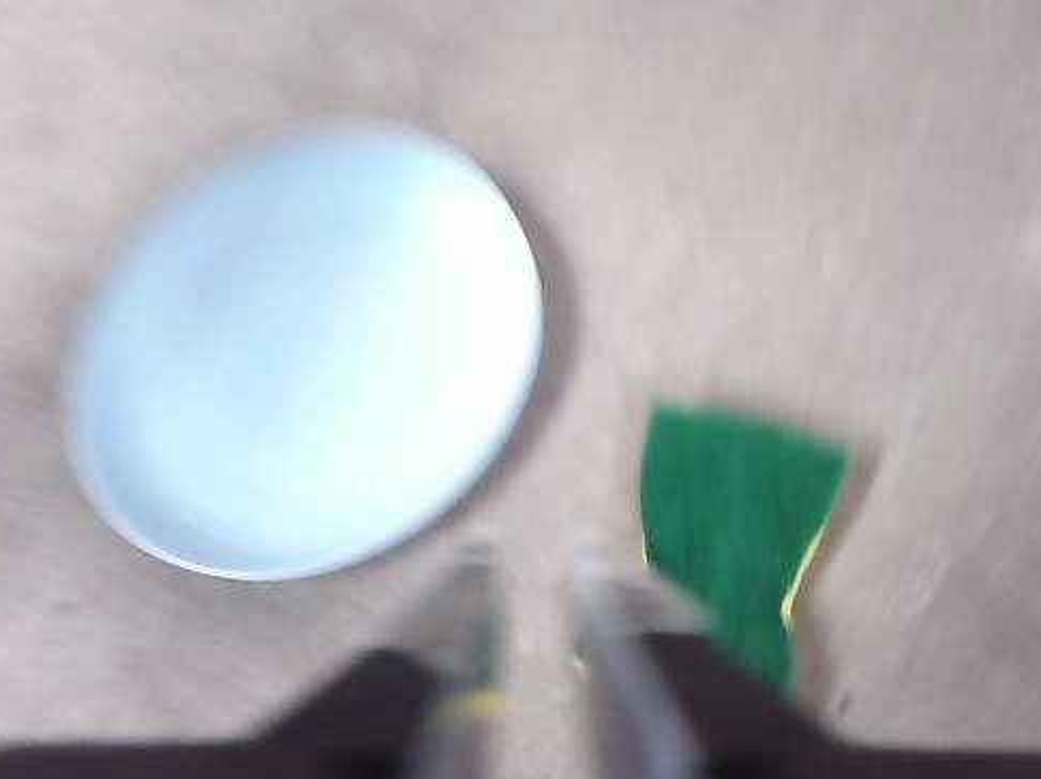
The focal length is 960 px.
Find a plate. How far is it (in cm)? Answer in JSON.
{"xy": [311, 343], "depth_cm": 41.3}
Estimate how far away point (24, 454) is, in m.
0.43
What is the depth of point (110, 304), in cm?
42.9
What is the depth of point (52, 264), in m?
0.47
